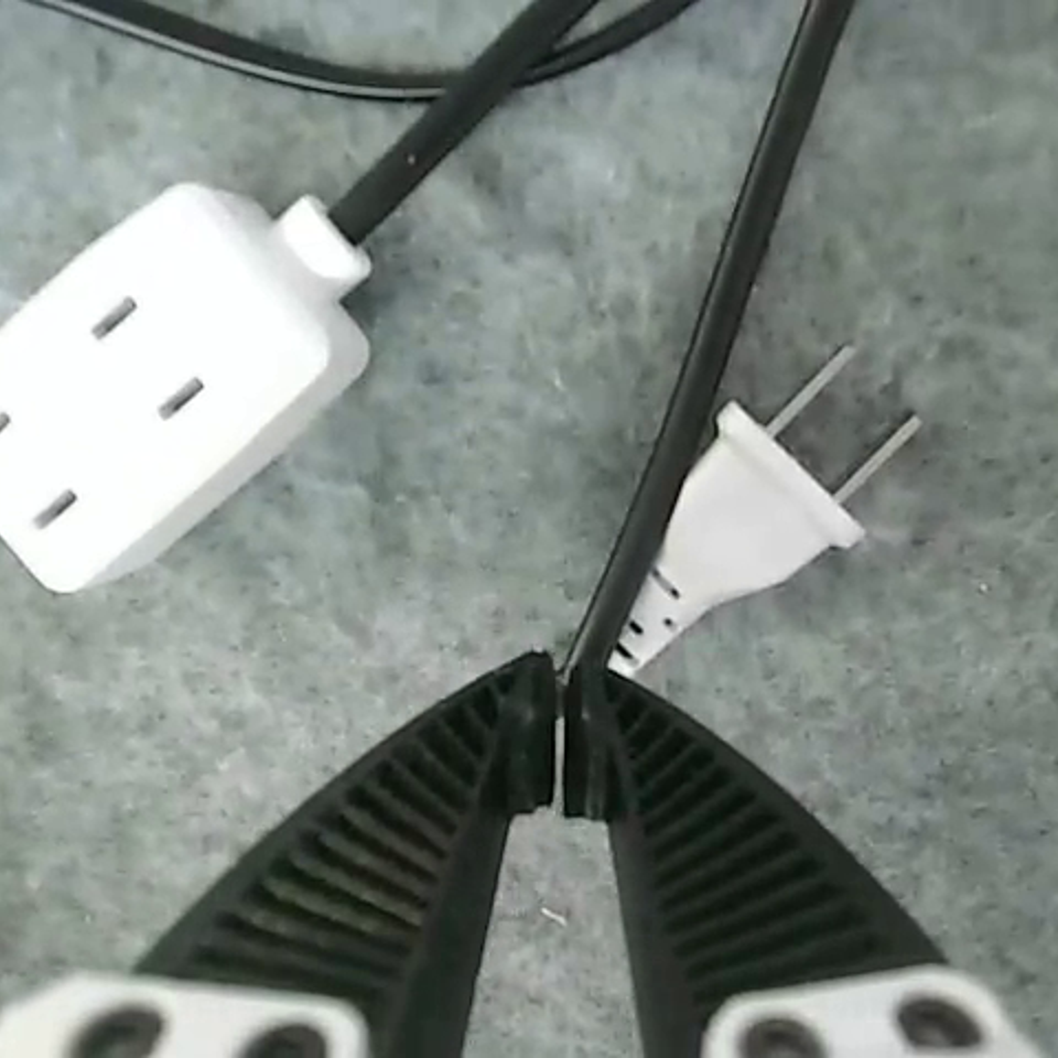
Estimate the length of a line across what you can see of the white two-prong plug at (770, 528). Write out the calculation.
Physical size: about 2.0 cm
Endpoints: (683, 485), (821, 554)
Size in pixels = sqrt((821 - 683)^2 + (554 - 485)^2) = 154 px
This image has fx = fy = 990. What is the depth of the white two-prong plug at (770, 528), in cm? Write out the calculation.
Depth = focal length * physical size / size in pixels = 990 * 2.0 / 154 = 12.9 cm
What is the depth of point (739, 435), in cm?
12.6
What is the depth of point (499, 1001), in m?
0.158
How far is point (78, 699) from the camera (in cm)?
15.1
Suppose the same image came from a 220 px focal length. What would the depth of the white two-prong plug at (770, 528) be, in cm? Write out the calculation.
Depth = focal length * physical size / size in pixels = 220 * 2.0 / 154 = 2.9 cm
